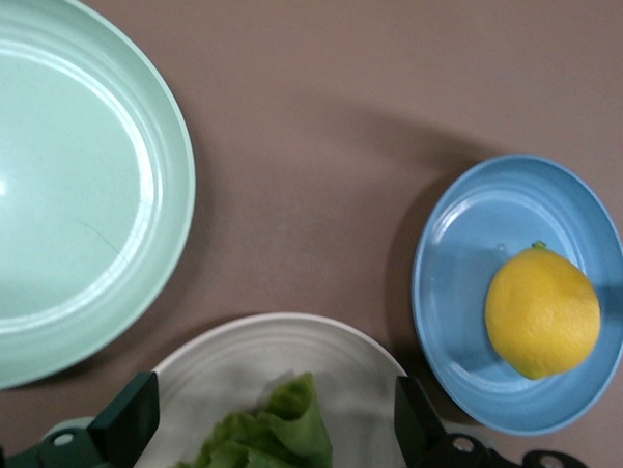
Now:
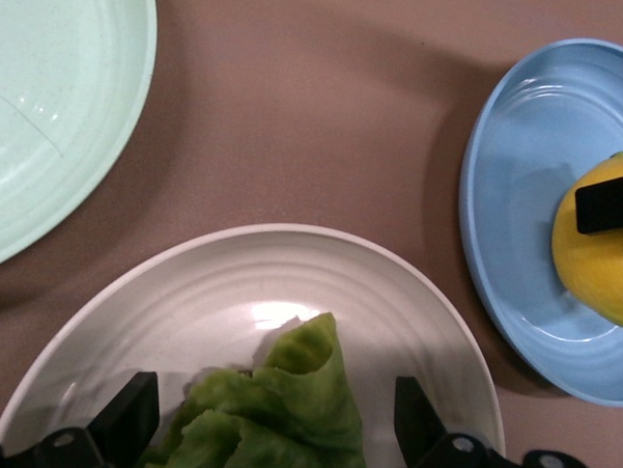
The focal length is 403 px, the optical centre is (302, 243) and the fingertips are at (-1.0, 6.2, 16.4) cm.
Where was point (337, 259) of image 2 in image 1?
[318, 331]
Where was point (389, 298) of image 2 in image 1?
[355, 357]
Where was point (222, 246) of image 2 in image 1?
[237, 329]
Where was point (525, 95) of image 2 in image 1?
[471, 193]
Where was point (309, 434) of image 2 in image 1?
[295, 456]
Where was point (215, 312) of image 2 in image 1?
[231, 368]
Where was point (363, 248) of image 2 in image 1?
[336, 327]
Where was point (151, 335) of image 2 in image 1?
[188, 386]
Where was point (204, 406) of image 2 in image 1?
[224, 437]
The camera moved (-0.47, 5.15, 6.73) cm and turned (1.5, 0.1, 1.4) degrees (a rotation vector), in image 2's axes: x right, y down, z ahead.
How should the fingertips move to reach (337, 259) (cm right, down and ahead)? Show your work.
In image 1: (318, 331)
Lens distortion: small
Without the rotation = (318, 331) rotated by (-1.5, -0.1, -1.4) degrees = (320, 342)
Parallax in y = 342 − 259 = 83 px
Pixels from centre = 342 − 243 = 99 px
Depth = (focal length × move down − pixels from centre × move ahead) ÷ parallax = (403 × 5.15 − 99 × 6.73) ÷ 83 = (2075.45 − 666.27) ÷ 83 = 1409.18 ÷ 83 = 17.0 cm
Right of the camera = (x − centre x) × depth ÷ focal length = (337 − 302) × 17.0 ÷ 403 = 1.5 cm
Down from the camera = (y − centre y) × depth ÷ focal length = (259 − 243) × 17.0 ÷ 403 = 0.7 cm
From the fingertips = (right, down, depth) − fingertips = (1.5, 0.7, 17.0) − (-1.0, 6.2, 16.4) = (2.5, -5.5, 0.6) cm
Between the fingers? no
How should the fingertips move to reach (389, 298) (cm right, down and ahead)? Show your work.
In image 1: (355, 357)
Lens distortion: small
Without the rotation = (355, 357) rotated by (-1.5, -0.1, -1.4) degrees = (358, 367)
Parallax in y = 367 − 298 = 69 px
Pixels from centre = 367 − 243 = 124 px
Depth = (focal length × move down − pixels from centre × move ahead) ÷ parallax = (403 × 5.15 − 124 × 6.73) ÷ 69 = (2075.45 − 834.52) ÷ 69 = 1240.93 ÷ 69 = 18.0 cm
Right of the camera = (x − centre x) × depth ÷ focal length = (389 − 302) × 18.0 ÷ 403 = 3.9 cm
Down from the camera = (y − centre y) × depth ÷ focal length = (298 − 243) × 18.0 ÷ 403 = 2.5 cm
From the fingertips = (right, down, depth) − fingertips = (3.9, 2.5, 18.0) − (-1.0, 6.2, 16.4) = (4.9, -3.7, 1.6) cm
Between the fingers? no
